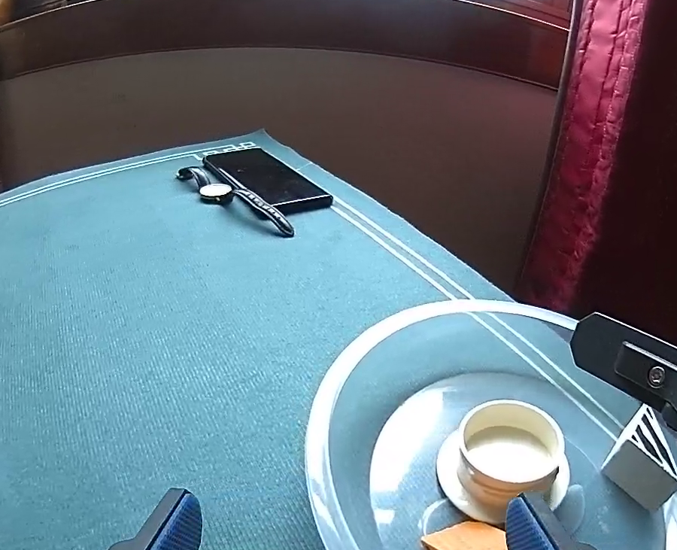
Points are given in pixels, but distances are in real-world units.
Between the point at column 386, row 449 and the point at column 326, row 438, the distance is five centimetres.
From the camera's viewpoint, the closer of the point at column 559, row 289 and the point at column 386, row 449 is the point at column 386, row 449.
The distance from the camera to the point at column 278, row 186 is forty-five centimetres.
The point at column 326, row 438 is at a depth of eighteen centimetres.
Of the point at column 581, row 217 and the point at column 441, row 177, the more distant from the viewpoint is the point at column 441, row 177.
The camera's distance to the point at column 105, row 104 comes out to seventy centimetres.
